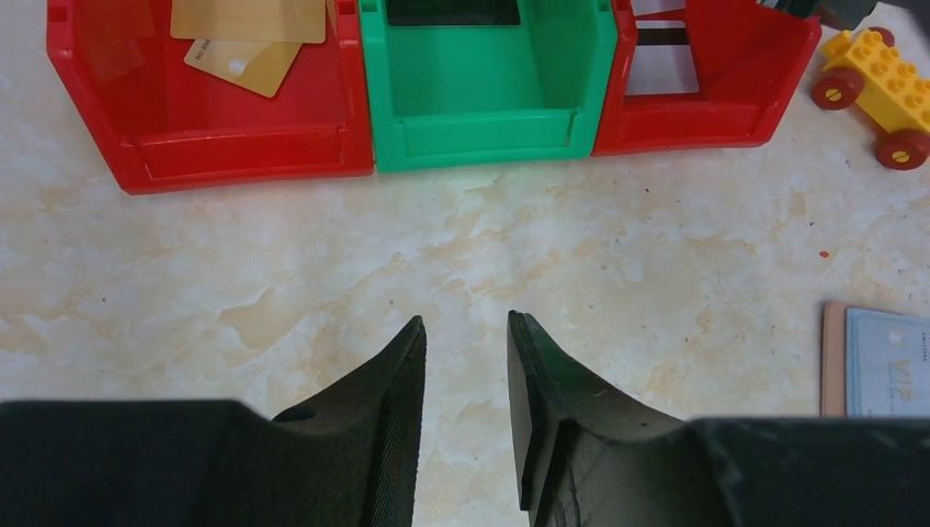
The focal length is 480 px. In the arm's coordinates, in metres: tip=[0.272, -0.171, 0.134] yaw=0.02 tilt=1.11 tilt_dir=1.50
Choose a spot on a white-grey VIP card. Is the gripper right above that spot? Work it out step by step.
White-grey VIP card: at (886, 337)
Spot straight below the gripper: (434, 348)
Error right in the image ≈ 0.288 m
Error up in the image ≈ 0.008 m
Image right, in the arm's axes = (cos(yaw), sin(yaw)) = (cos(0.02), sin(0.02)) = (1.000, 0.020)
Image up, in the arm's axes = (-sin(yaw), cos(yaw)) = (-0.020, 1.000)
Move = error right * image right + error up * image up = 0.288 * (1.000, 0.020) + 0.008 * (-0.020, 1.000) = (0.288, 0.014) m
Goal = tip + move = (0.272, -0.171) + (0.288, 0.014) = (0.560, -0.157) m
Length of the move = sqrt(0.288^2 + 0.014^2) = 0.288 m
Lined up (within 0.02 m)? 0.288 >= 0.02, so no
